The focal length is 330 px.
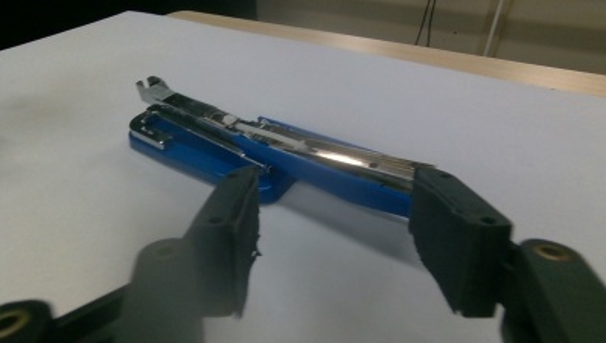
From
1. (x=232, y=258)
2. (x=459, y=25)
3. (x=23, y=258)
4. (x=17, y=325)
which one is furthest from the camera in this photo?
(x=459, y=25)

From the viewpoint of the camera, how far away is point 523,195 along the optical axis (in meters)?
0.18

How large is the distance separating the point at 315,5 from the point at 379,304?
1532 mm

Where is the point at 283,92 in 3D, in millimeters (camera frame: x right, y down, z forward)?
(-17, -70, 294)

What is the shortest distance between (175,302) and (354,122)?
210mm

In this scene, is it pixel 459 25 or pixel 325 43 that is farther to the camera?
pixel 459 25

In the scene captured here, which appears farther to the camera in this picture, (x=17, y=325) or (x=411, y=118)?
(x=411, y=118)

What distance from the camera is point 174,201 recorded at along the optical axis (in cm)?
19.6

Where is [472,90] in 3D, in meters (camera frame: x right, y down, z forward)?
(0.143, -0.068, 0.276)

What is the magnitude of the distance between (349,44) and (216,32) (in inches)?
6.79

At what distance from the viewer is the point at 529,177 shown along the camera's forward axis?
0.19 meters

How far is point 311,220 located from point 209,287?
107 mm

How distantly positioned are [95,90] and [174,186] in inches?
7.28

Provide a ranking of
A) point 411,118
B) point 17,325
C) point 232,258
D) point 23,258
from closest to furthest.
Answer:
point 17,325
point 232,258
point 23,258
point 411,118

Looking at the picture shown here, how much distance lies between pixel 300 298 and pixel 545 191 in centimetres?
15.0

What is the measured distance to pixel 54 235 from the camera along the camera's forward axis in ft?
0.59

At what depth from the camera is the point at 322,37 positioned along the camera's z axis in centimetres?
45.8

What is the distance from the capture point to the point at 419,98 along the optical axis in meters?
0.27

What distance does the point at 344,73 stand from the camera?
313 millimetres

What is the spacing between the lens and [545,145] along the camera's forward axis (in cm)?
21.5

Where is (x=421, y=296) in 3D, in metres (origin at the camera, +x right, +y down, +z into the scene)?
(0.051, 0.054, 0.142)

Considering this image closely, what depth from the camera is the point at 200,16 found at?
1.869ft

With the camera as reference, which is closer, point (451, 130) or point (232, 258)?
point (232, 258)
